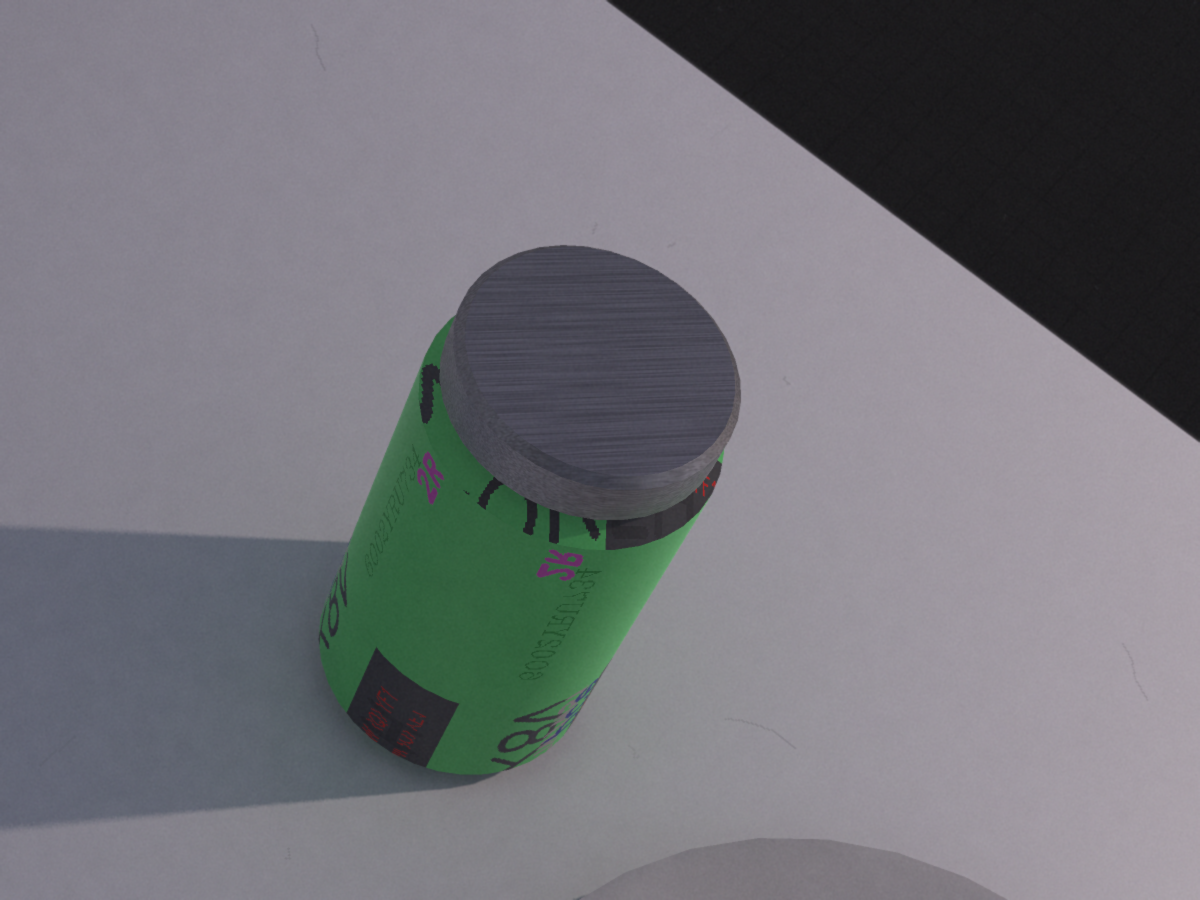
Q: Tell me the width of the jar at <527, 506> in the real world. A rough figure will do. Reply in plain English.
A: My estimate is 6 cm.
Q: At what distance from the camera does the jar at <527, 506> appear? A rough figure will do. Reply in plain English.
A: About 48 cm.
